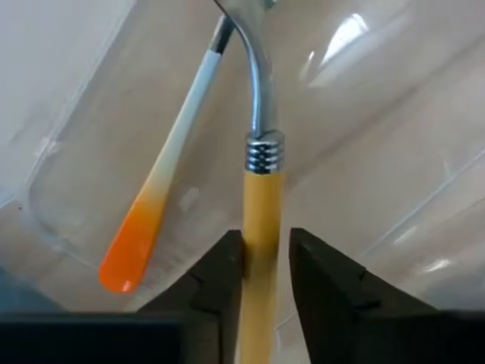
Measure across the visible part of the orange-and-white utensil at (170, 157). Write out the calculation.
True size ≈ 8.8 cm
Opposite edges: (113, 292), (215, 52)
Apparent size = √((215 − 113)² + (292 − 52)²) = 261 px
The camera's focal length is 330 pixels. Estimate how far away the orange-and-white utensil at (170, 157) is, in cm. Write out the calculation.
Distance from the camera = focal length × true size ÷ apparent size = 330 × 8.8 ÷ 261 = 11.1 cm
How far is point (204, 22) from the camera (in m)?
0.095
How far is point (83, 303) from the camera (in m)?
0.144
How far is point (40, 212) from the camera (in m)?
0.123
